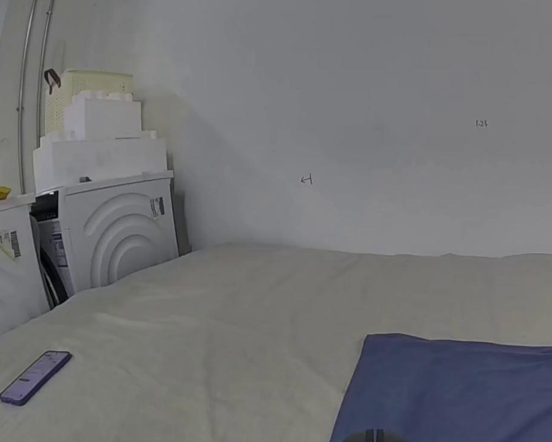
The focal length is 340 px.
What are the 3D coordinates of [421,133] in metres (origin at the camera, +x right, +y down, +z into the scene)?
(0.485, -0.322, 1.092)

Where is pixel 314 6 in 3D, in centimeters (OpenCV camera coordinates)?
(9.3, -85.7, 121.2)

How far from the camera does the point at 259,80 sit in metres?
1.361

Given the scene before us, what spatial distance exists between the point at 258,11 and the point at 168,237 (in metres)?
1.022

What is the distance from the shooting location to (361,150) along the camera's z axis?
120.2cm

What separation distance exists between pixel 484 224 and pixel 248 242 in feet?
3.073

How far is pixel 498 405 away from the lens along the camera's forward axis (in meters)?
0.299

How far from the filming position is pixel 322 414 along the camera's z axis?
1.176 ft

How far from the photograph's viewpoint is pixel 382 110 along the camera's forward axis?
1.147 meters

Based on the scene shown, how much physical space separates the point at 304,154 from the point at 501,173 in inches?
28.56

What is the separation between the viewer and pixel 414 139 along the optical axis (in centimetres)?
110.8

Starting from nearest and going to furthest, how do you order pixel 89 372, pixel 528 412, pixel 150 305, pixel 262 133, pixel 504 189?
pixel 528 412 < pixel 89 372 < pixel 150 305 < pixel 504 189 < pixel 262 133

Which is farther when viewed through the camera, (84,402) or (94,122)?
(94,122)

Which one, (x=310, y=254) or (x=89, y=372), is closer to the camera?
(x=89, y=372)

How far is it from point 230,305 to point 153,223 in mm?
790

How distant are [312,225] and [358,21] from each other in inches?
31.83

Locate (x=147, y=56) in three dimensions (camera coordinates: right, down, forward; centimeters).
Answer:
(-71.4, -86.6, 164.6)

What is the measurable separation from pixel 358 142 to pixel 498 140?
1.620 ft

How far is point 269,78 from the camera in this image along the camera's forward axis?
133.7 cm

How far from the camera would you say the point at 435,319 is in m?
0.556

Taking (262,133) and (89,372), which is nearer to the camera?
(89,372)

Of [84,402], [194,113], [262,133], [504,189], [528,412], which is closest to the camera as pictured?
[528,412]

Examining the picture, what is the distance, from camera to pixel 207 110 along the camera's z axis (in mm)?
1499
